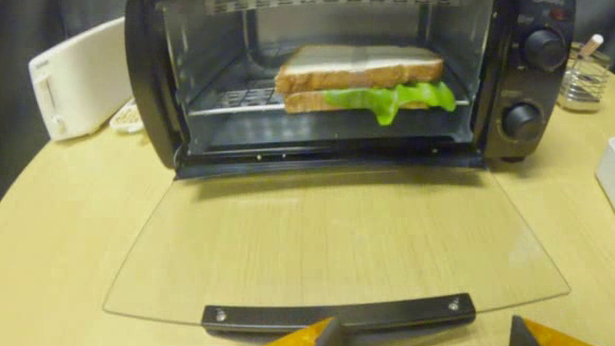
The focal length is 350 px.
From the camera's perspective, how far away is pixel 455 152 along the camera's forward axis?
0.274 meters

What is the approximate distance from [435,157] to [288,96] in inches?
5.21

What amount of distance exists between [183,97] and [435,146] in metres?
0.223

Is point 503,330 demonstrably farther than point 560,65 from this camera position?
No

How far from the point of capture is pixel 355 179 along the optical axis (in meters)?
0.289

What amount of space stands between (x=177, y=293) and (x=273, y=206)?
10.7 centimetres

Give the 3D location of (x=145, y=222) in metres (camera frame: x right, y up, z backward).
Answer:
(-0.143, -0.044, -0.274)

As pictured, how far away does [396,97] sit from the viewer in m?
0.236

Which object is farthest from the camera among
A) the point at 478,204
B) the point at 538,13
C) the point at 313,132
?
the point at 313,132

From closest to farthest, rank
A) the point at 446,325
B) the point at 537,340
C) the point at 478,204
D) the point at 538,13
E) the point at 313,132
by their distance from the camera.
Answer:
the point at 537,340 → the point at 446,325 → the point at 538,13 → the point at 478,204 → the point at 313,132

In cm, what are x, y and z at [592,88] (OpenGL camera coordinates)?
(38.4, 14.9, -35.5)

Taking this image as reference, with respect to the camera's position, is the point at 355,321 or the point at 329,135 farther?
the point at 329,135

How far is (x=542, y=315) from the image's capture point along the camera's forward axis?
0.520ft

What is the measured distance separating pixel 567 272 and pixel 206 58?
359 millimetres

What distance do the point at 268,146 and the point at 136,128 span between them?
0.722 feet

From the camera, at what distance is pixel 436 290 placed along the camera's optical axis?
191mm

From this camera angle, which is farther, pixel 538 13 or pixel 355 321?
pixel 538 13

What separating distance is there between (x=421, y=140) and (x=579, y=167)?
0.586 feet

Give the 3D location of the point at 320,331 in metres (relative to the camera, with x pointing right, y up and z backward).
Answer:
(0.001, -0.074, -0.132)

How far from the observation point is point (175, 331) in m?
0.187

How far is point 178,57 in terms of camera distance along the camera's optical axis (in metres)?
0.263

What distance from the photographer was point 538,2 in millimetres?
177

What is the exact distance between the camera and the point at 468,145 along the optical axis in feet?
0.890
